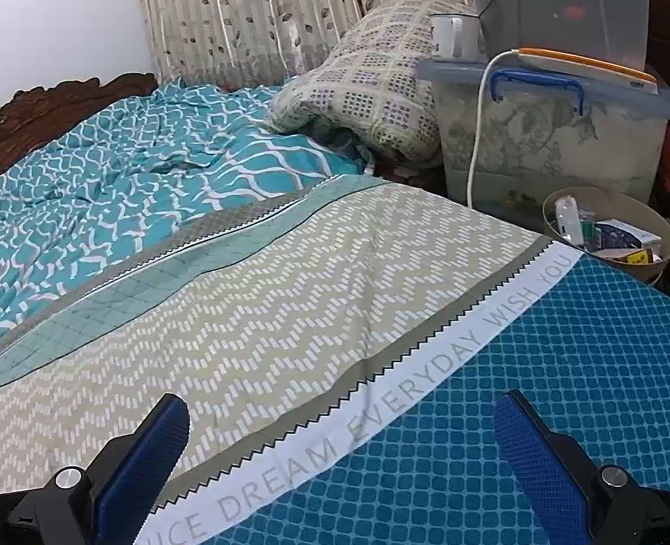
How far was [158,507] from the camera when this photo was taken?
22.4 cm

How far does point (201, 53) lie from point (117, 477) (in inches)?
87.60

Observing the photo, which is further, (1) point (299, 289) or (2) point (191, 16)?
(2) point (191, 16)

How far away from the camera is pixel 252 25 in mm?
1457

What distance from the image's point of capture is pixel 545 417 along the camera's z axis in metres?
0.234

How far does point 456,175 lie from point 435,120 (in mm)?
117

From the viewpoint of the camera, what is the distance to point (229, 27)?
153.6cm

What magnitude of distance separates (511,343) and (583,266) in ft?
0.470

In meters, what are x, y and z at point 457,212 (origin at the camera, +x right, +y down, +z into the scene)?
(0.168, -0.084, 0.505)

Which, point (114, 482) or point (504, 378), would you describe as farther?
point (504, 378)

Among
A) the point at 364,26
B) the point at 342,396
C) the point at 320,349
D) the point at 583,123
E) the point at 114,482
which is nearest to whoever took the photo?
the point at 114,482

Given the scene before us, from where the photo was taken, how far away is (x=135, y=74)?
1.914 meters

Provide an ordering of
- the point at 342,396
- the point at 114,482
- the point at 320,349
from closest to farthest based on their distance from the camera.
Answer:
the point at 114,482
the point at 342,396
the point at 320,349

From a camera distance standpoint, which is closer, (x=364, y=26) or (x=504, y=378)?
(x=504, y=378)

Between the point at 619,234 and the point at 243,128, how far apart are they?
38.44 inches

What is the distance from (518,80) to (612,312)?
0.365 metres

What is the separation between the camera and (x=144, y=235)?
0.689 meters

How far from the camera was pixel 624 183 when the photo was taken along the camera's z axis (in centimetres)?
47.5

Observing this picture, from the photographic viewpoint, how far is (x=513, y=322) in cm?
31.6

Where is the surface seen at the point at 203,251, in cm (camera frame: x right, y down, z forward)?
(-19.5, -3.3, 54.7)

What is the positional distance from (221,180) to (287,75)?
1.032 metres

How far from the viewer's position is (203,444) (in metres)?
0.271

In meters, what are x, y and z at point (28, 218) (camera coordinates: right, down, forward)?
(-1.065, -0.206, 1.008)
